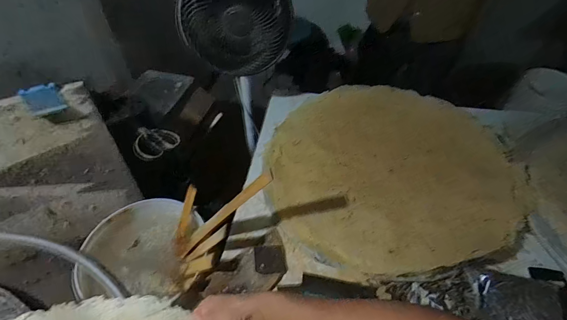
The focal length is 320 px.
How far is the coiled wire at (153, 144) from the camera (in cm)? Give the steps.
Edges: (132, 144), (179, 144)
Actual size: about 11.9 cm
Apparent size = 179 - 132 = 47 px
Depth = focal length * actual size / apparent size = 320 * 11.9 / 47 = 81.0 cm
